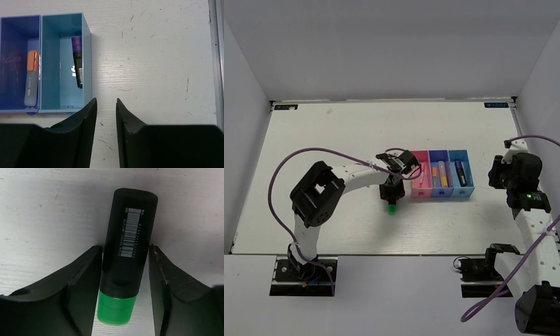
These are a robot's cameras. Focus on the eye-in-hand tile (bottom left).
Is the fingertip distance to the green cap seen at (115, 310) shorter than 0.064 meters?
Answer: yes
